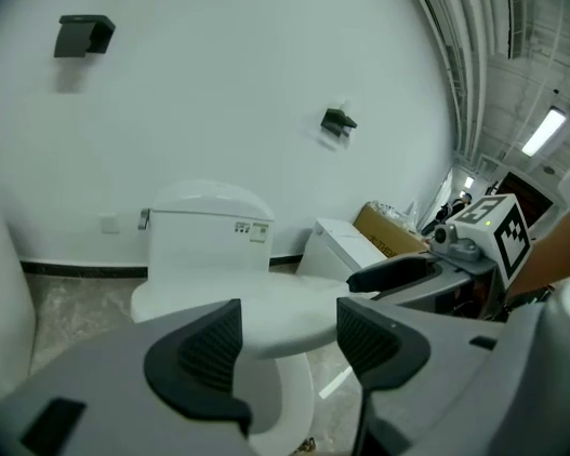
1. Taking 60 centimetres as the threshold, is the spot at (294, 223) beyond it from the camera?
yes
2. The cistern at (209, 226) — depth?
44.1 centimetres
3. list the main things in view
Toilet, gripper jaws, cardboard box, white bin-like box, wall-mounted dark fixtures, ceiling light, fiducial marker
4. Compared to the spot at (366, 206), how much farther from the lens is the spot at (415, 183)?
48.2 centimetres
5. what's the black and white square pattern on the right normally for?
Visual tracking or pose estimation
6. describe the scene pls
A wide-angle wrist view shows gripper jaws with black ribbed fingers in front of a white toilet set near a plain white wall. Two dark fixtures are mounted on the wall, and a cardboard box sits off to the right near a white box-like object. Further right there's a black and white marker on a cube and an open industrial-style ceiling with lights.
